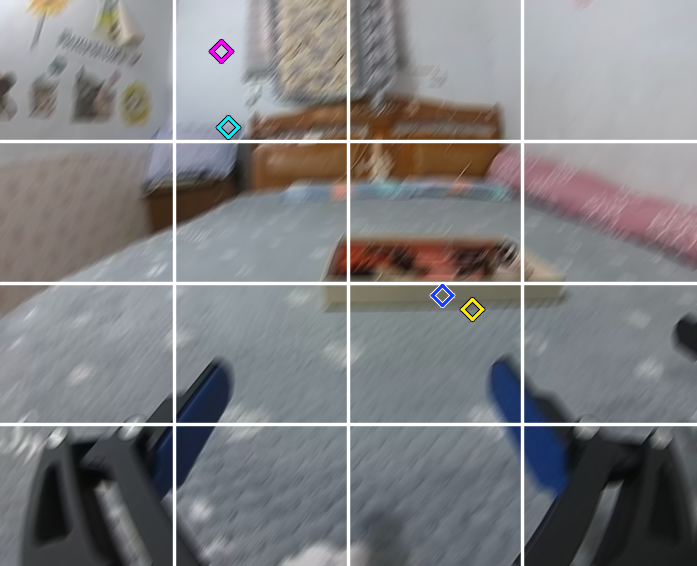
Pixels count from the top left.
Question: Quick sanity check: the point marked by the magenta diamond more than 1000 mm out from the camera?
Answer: Yes.

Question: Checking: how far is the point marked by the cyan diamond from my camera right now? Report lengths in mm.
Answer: 2008 mm.

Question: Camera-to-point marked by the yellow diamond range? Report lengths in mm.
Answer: 373 mm.

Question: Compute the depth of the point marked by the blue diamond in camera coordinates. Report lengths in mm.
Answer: 378 mm.

